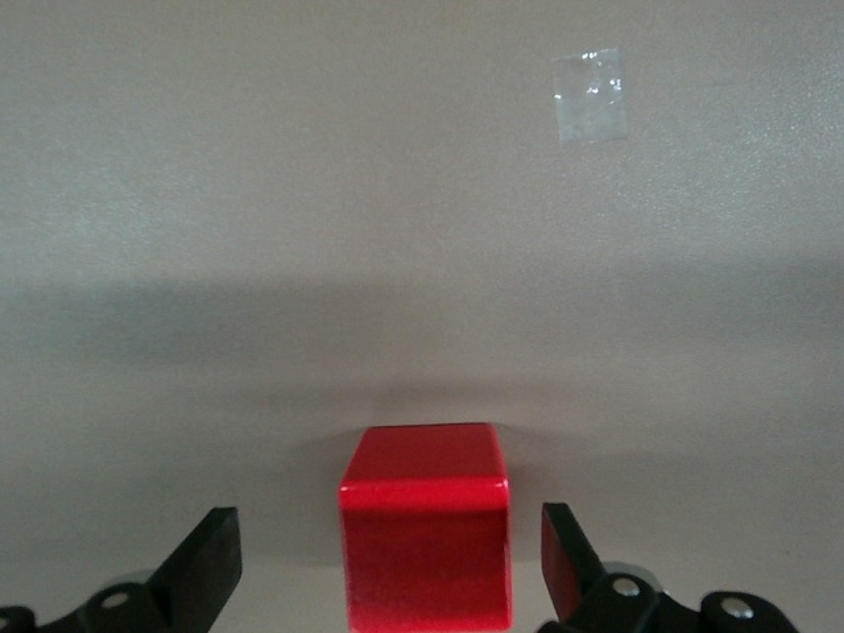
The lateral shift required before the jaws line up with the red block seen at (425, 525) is 1 cm to the right.
